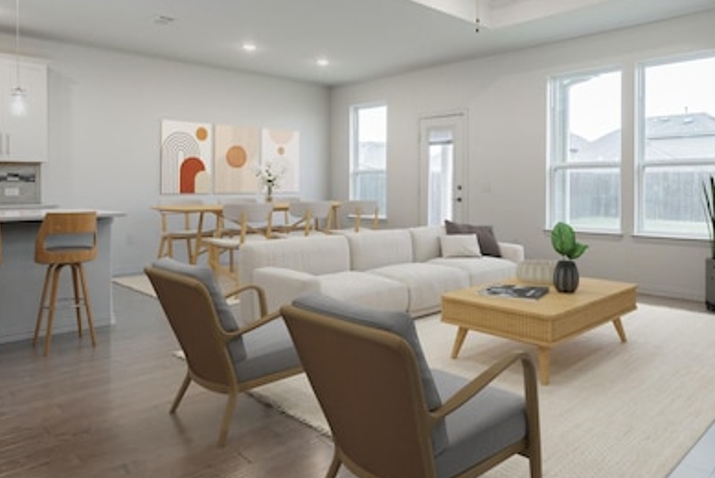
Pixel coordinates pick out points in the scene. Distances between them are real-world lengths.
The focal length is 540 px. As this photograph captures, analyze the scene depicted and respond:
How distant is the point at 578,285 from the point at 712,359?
96cm

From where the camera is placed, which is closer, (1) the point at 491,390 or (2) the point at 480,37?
(1) the point at 491,390

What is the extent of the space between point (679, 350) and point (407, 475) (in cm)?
277

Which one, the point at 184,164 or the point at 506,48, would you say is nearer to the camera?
the point at 506,48

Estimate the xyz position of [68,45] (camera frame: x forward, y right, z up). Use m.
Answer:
(6.97, -3.46, 2.39)

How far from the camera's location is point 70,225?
14.0 ft

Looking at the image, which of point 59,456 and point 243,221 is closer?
point 59,456

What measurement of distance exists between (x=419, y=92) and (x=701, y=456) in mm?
6409

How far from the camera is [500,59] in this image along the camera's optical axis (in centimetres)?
669

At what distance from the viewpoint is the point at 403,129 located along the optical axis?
8157mm

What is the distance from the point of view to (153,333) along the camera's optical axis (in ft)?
15.2

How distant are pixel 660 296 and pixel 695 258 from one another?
21.0 inches

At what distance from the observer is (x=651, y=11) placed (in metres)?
4.87

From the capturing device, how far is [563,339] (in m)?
3.13

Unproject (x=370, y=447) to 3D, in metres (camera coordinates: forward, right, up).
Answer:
(1.81, 0.05, -0.66)

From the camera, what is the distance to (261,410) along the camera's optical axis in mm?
3015

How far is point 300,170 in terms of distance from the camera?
9140 millimetres

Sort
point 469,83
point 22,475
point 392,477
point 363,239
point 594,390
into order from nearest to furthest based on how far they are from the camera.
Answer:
point 392,477 < point 22,475 < point 594,390 < point 363,239 < point 469,83

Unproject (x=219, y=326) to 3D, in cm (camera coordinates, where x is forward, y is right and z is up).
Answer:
(257, -59, -38)

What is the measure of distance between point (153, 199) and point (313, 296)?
6.53 meters

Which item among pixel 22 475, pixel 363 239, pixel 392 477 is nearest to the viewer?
pixel 392 477

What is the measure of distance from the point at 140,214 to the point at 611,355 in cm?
625

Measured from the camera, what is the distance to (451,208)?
763cm
